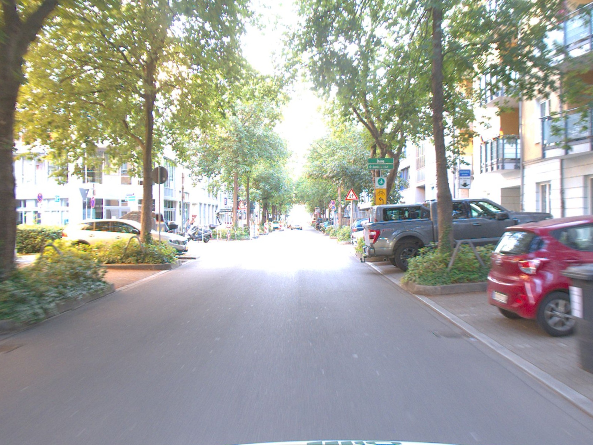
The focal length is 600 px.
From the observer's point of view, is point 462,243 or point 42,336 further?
point 462,243

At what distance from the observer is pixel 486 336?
7.91 meters

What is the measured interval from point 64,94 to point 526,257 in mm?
15761

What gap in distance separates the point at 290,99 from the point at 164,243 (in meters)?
6.82

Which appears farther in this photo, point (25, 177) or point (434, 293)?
point (25, 177)

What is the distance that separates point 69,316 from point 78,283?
197 cm

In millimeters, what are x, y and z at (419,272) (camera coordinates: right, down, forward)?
(2689, 1041, 12991)

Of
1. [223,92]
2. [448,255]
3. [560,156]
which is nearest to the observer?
[448,255]

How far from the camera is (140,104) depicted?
2159cm

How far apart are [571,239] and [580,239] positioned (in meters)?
1.31

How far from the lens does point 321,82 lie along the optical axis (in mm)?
13158

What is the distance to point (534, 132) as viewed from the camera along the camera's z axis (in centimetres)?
2274

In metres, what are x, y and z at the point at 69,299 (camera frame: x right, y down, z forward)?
(-4.07, 1.32, 10.94)

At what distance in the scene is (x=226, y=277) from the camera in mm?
16188

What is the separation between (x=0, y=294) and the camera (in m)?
8.96

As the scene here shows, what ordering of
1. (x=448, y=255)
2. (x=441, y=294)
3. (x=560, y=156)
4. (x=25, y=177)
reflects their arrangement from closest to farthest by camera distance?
(x=441, y=294)
(x=448, y=255)
(x=560, y=156)
(x=25, y=177)

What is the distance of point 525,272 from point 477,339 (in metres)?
1.12

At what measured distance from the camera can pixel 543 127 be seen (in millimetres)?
19724

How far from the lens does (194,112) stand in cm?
2374

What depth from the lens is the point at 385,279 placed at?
15.7 meters

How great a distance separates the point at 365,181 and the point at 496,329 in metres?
28.7

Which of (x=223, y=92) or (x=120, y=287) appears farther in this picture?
(x=223, y=92)

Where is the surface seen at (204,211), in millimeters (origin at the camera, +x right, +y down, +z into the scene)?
(-10846, -1266, 71421)
